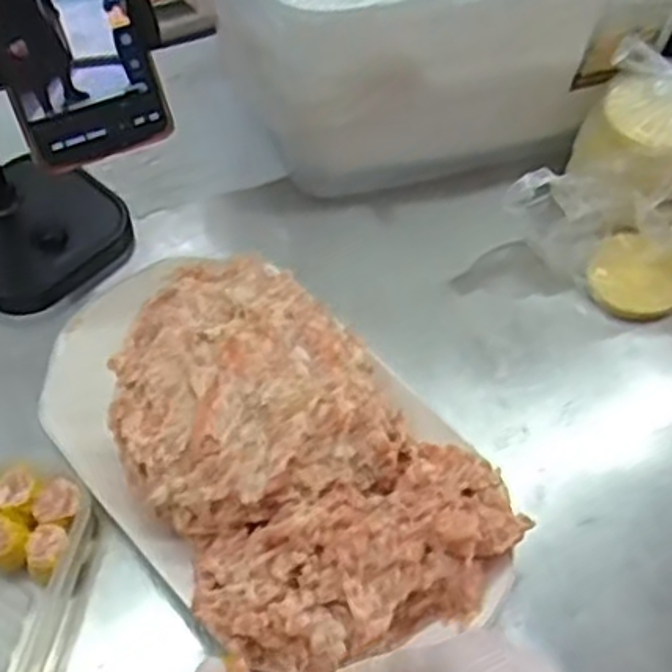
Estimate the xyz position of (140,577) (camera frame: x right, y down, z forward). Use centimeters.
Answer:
(-12.1, 15.0, 55.9)

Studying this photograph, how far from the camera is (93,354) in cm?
60.0

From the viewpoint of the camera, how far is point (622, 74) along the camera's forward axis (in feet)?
2.216

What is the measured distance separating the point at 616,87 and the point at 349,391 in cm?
32.4

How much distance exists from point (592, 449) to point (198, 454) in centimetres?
27.3

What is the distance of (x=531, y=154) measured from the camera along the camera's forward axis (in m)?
0.740

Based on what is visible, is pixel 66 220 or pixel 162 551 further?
pixel 66 220

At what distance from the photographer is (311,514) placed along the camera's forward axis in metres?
0.509

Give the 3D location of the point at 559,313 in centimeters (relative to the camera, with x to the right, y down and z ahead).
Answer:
(17.3, -1.7, 68.4)

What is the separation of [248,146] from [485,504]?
37.9cm

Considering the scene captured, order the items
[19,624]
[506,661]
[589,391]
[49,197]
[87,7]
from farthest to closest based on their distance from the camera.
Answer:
1. [49,197]
2. [589,391]
3. [19,624]
4. [87,7]
5. [506,661]

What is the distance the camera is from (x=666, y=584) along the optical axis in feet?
1.814

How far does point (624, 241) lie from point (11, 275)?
455mm

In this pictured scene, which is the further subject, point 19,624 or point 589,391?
point 589,391

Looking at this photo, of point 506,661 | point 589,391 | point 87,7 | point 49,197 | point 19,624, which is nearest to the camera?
point 506,661

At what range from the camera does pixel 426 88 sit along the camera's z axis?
649 millimetres

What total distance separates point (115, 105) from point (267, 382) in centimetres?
17.7

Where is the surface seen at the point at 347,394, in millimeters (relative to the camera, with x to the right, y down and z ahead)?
(7, 36, 540)

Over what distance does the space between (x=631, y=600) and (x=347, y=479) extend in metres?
0.196

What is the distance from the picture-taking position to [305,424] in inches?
20.38

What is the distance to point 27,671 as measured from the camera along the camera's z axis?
0.517 metres

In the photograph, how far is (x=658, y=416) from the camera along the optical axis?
2.069 ft

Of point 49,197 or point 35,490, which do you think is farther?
point 49,197
